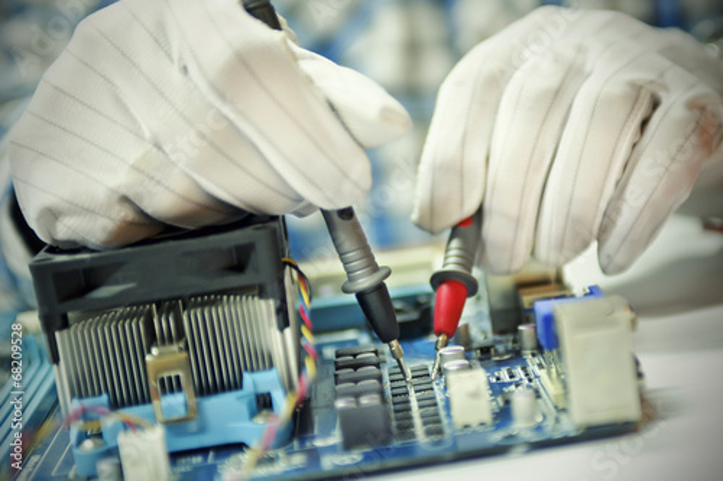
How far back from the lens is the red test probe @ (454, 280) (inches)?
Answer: The camera is 14.8 inches from the red test probe @ (454, 280).
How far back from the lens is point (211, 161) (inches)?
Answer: The camera is 13.0 inches from point (211, 161).
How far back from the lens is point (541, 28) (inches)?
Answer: The camera is 16.0 inches from point (541, 28).
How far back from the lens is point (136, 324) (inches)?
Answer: The camera is 13.2 inches from point (136, 324).
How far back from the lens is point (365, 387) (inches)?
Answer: The camera is 13.1 inches from point (365, 387).
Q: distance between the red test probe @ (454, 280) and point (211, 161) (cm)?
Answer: Around 9.0 centimetres, point to point.
